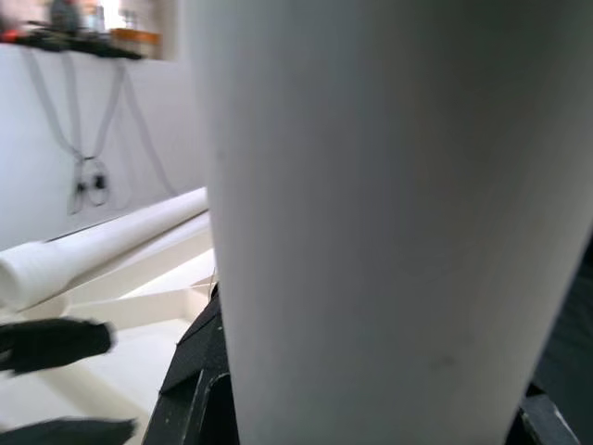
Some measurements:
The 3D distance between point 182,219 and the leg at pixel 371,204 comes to 441 millimeters.
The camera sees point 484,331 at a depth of 51 millimeters.
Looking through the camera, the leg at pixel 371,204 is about 44 millimeters away.
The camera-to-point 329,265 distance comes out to 48 millimeters.
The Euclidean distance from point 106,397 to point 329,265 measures 281 millimeters.
